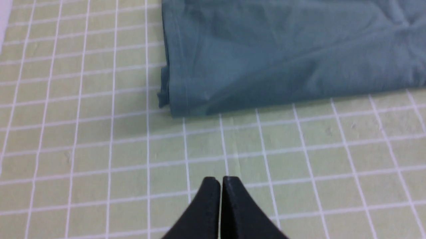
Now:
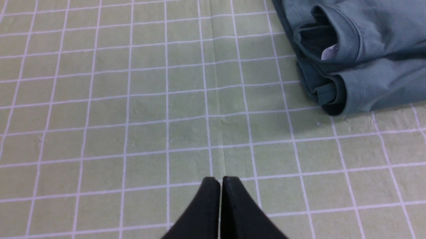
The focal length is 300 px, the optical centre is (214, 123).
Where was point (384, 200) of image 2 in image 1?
[393, 200]
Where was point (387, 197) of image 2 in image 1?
[396, 197]
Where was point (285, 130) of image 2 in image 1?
[296, 139]
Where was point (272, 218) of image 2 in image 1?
[287, 220]
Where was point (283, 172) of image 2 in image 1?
[295, 177]
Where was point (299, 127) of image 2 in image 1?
[308, 136]
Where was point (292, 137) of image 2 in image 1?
[303, 145]
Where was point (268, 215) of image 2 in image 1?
[283, 218]
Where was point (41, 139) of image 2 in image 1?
[71, 154]
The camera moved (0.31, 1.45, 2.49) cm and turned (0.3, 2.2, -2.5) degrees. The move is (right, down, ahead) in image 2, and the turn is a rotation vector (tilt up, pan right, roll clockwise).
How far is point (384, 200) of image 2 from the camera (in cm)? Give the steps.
Match in image 1: (393, 200)
Lens distortion: small
With the camera's turn undone = (393, 200) rotated by (-0.3, -2.2, 2.5) degrees = (375, 207)
Disparity in x = 375 - 384 = -9 px, too small to triangulate
Estimated depth ≈ 31.0 cm
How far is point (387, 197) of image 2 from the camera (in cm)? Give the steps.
Match in image 1: (396, 197)
Lens distortion: small
With the camera's turn undone = (396, 197) rotated by (-0.3, -2.2, 2.5) degrees = (377, 204)
Disparity in x = 377 - 387 = -10 px
Pixels from centre = 377 - 214 = 163 px
Depth = (focal length · move right - pixels from centre · move ahead) / disparity = (300 · 0.31 - 163 · 2.49) / (-10) = (93 - 405.87) / (-10) = -312.87 / (-10) = 31.3 cm
